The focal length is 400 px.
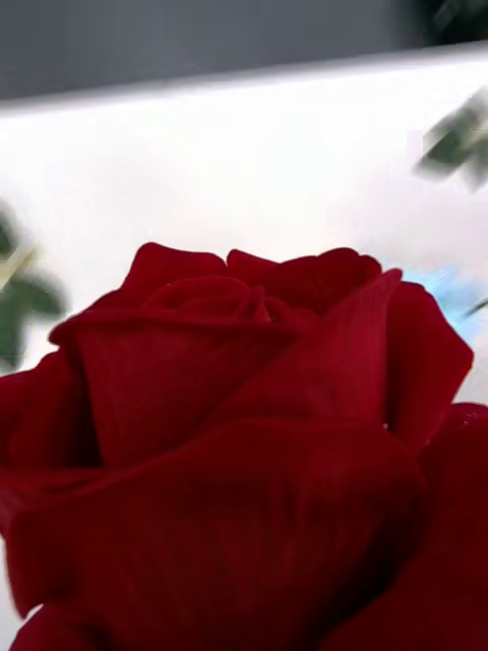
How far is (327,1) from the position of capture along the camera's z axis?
160.7cm

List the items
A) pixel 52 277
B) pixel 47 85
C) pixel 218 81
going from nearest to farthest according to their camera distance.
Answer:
pixel 52 277
pixel 218 81
pixel 47 85

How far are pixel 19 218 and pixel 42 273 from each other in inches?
1.82

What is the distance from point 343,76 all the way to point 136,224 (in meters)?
0.30

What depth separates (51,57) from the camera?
1.18 m

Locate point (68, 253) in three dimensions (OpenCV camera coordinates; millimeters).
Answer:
(-132, -55, 303)

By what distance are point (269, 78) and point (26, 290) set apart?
31.5cm

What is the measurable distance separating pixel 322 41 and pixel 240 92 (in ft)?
4.91

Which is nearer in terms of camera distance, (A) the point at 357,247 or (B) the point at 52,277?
(B) the point at 52,277

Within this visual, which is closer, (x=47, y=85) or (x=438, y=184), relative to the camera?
(x=438, y=184)

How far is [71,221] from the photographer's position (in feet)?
1.01

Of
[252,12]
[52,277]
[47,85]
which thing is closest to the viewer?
[52,277]

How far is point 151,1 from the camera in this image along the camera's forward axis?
4.394 ft

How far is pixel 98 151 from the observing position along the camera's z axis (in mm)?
328

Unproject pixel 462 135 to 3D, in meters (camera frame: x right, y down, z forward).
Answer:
(0.266, -0.230, 0.477)

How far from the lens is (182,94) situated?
0.37 meters

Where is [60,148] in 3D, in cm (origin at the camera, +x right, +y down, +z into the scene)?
(-14.6, -14.3, 31.8)

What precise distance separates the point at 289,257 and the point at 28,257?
21.5cm

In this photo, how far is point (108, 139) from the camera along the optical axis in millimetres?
333

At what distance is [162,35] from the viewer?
1.32 meters

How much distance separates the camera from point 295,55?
4.880 ft

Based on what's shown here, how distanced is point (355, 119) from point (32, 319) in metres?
0.38

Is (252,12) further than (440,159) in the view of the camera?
Yes
